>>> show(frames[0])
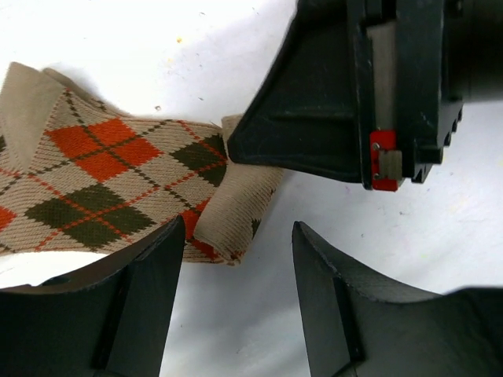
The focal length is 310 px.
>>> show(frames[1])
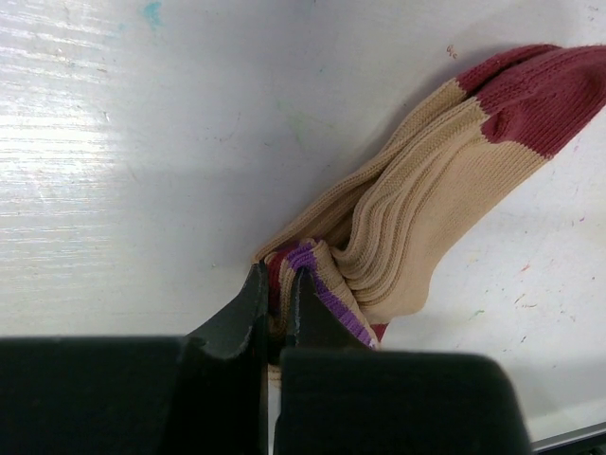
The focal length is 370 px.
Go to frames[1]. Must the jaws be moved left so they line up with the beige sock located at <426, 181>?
nope
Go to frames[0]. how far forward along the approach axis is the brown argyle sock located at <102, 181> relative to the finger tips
2.7 cm
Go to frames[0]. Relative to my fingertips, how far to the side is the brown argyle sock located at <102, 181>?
7.5 cm left
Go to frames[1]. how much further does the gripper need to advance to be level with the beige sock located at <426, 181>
2.8 cm
